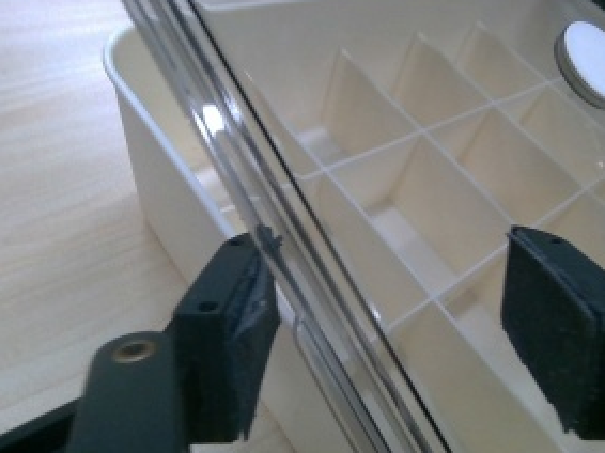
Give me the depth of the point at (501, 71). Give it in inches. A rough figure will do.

11

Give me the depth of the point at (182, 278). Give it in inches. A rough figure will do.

8

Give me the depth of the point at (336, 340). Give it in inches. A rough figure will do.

3

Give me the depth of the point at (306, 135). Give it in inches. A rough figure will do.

10

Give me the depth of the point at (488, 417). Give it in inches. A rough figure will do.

6

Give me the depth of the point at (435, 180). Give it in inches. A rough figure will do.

8

